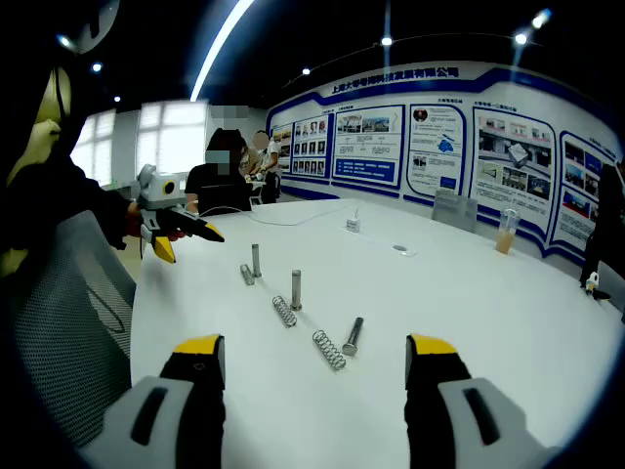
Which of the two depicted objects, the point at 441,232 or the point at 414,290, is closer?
the point at 414,290

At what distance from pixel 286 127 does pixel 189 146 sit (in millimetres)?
2144

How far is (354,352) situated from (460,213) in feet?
5.86

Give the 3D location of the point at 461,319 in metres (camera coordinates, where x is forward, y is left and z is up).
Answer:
(0.245, -0.227, -0.123)

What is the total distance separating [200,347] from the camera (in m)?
0.09

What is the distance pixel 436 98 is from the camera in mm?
1531

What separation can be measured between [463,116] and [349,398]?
235.1cm

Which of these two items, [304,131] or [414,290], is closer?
[414,290]

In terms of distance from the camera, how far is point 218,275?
0.34 meters

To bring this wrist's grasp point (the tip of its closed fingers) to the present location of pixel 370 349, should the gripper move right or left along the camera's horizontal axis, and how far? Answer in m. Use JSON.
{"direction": "right", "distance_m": 0.059}

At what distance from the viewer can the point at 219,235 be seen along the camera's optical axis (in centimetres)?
33.5

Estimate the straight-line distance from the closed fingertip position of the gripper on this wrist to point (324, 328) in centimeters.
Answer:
12.4

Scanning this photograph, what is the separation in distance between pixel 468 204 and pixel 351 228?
1488 millimetres

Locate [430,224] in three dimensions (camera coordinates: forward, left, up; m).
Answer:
(0.843, -0.526, 0.078)

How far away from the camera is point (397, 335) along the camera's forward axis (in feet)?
0.75

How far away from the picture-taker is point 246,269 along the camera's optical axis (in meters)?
0.35

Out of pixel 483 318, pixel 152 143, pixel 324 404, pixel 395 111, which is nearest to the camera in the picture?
pixel 324 404

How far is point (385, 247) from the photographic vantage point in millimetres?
524

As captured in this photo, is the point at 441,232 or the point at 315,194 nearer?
the point at 441,232

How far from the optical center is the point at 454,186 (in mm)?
1682

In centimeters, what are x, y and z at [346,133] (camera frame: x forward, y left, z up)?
(264.4, -43.3, 154.6)

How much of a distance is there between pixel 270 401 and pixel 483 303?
15.09 inches

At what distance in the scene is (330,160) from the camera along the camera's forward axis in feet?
9.86

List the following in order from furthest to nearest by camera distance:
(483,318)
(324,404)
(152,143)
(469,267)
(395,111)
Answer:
(152,143) → (395,111) → (469,267) → (483,318) → (324,404)

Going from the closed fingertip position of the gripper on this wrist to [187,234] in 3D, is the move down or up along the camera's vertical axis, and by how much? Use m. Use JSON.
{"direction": "up", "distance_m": 0.073}

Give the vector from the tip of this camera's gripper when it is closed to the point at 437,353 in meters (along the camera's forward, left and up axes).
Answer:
(-0.047, -0.057, 0.006)

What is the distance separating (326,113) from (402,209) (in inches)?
77.56
